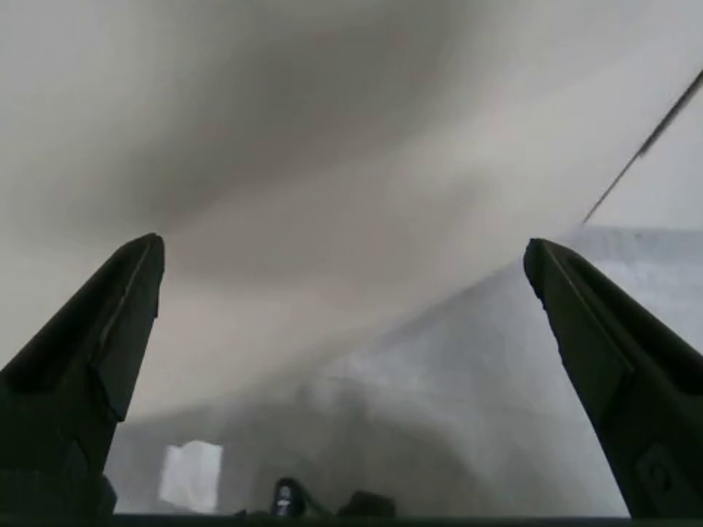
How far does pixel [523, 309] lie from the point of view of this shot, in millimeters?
Approx. 647 mm.
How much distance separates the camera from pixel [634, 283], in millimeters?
Approx. 621 mm.
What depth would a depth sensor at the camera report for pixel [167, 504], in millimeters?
Approx. 742 mm.
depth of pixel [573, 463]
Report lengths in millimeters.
Approx. 603 mm.
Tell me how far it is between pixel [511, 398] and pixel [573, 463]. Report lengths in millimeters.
Approx. 99 mm.
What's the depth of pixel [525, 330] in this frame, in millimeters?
Approx. 643 mm.
